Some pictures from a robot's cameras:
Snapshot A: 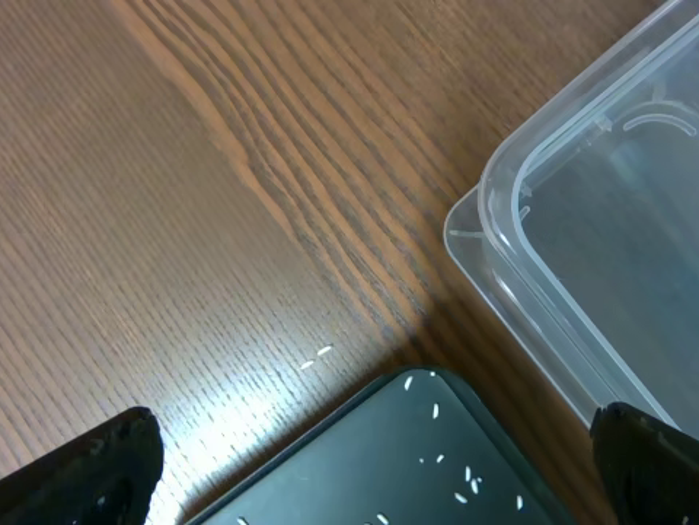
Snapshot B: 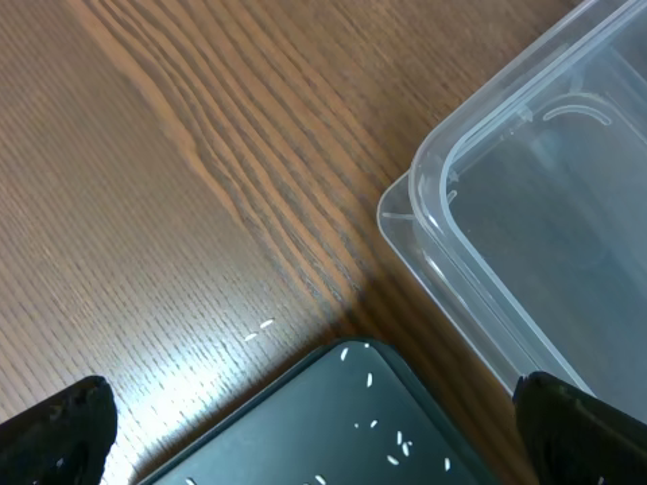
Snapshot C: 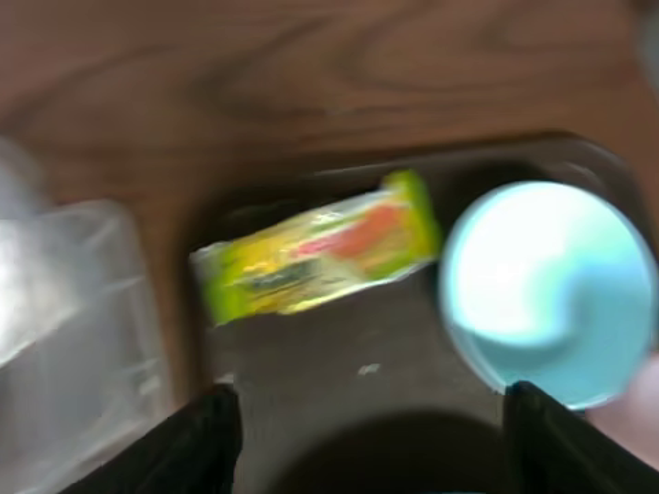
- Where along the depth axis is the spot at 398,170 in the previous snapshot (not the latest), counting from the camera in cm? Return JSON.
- {"result_cm": 22}
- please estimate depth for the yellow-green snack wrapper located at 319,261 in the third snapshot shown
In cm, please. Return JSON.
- {"result_cm": 26}
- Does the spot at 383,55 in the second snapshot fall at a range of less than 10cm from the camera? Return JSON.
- {"result": false}
